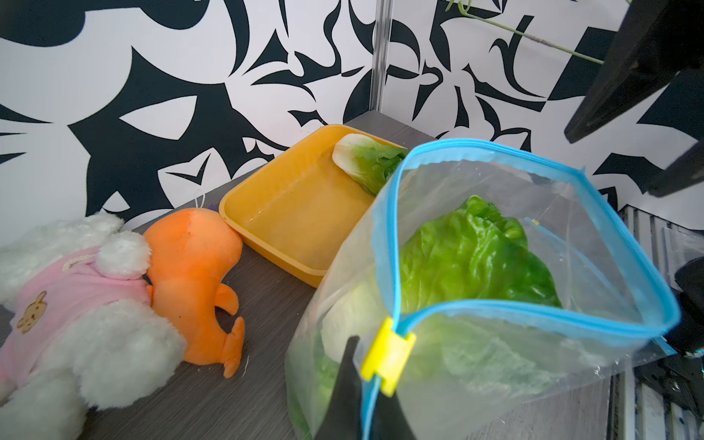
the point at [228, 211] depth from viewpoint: 40 centimetres
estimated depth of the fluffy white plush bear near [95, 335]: 23 centimetres
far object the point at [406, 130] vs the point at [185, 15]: The point at [406, 130]
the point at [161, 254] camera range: 30 centimetres
